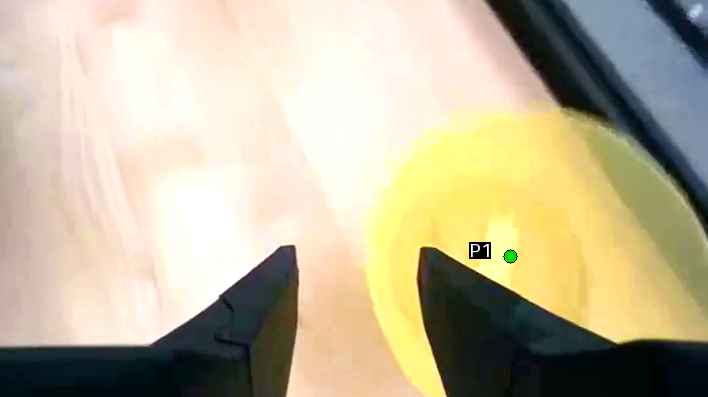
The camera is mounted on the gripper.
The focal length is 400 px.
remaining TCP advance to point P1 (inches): 2.5
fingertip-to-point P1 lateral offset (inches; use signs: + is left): -3.0
